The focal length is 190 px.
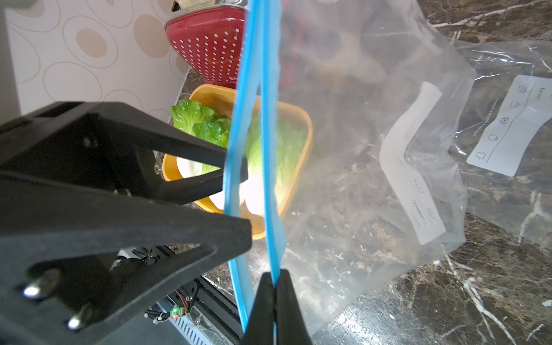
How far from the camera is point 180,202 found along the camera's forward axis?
128mm

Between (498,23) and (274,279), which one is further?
(498,23)

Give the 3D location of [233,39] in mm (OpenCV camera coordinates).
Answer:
(-76, -228, 357)

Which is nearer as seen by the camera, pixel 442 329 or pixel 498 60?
pixel 442 329

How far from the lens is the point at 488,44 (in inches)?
12.57

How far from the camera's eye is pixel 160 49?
618 mm

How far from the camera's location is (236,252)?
0.087 m

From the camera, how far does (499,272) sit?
0.265 m

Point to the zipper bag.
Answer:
(358, 149)

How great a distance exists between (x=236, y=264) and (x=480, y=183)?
0.378m

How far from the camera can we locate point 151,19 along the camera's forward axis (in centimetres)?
57.7

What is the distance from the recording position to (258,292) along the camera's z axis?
77 mm

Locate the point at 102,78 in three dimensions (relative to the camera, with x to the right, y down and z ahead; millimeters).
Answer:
(-467, -235, 519)

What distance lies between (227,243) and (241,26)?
36.2 cm

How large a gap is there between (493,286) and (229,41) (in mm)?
546

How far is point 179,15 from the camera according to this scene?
1.197 feet

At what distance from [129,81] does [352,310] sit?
773 mm
